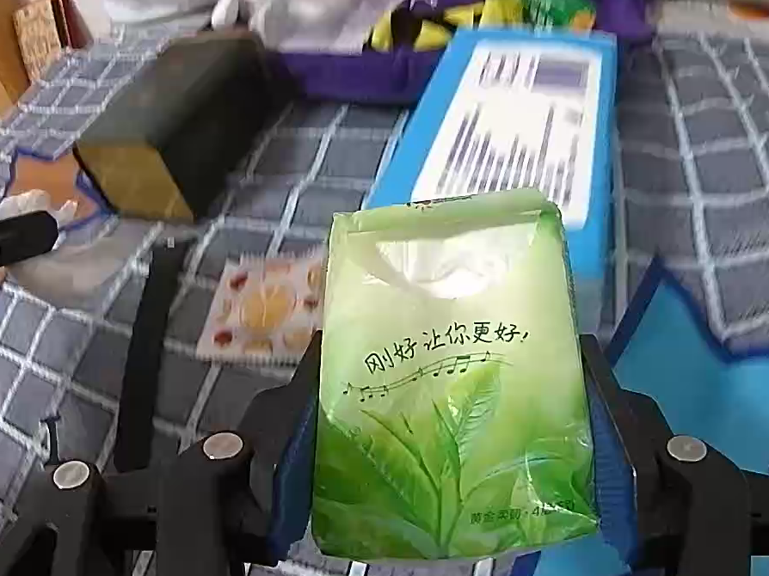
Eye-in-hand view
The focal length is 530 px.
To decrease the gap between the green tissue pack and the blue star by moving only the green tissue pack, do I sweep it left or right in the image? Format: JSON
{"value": "right"}
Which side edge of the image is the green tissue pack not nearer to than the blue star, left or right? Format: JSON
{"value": "right"}
